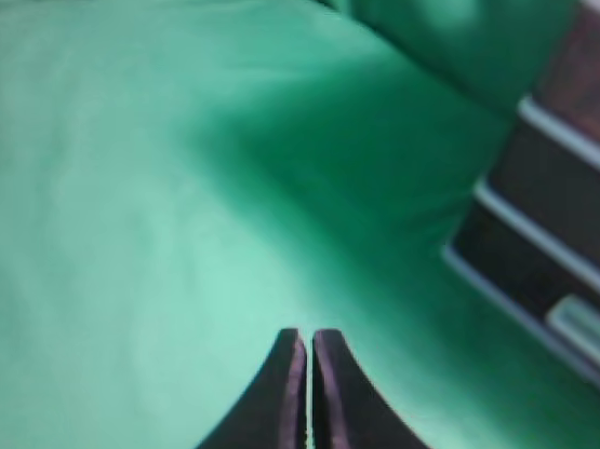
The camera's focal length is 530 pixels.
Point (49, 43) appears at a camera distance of 721 mm.
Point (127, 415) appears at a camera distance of 407 mm.
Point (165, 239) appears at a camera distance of 522 mm.
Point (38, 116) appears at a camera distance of 619 mm.
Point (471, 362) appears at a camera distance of 468 mm.
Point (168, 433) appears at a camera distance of 401 mm.
